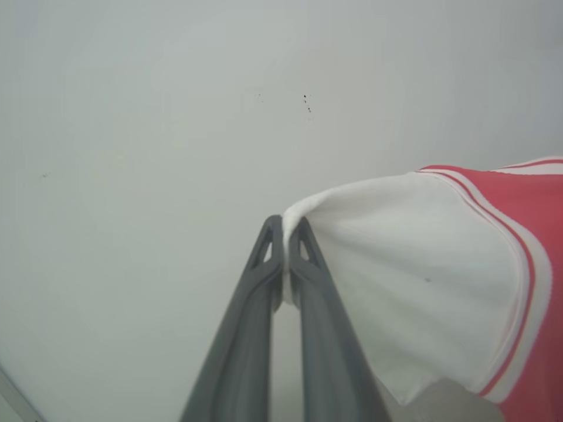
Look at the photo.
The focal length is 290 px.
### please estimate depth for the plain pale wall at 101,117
Approximately 0.508 m.

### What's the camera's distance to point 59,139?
Somewhere near 0.500 m.

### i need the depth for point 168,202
Point 168,202 sits about 0.556 m away.

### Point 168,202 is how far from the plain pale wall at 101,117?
roughly 0.185 m

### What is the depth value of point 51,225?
Maybe 0.534 m.

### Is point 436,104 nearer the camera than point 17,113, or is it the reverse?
Point 17,113 is nearer the lens.

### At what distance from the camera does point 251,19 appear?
Around 0.513 m.

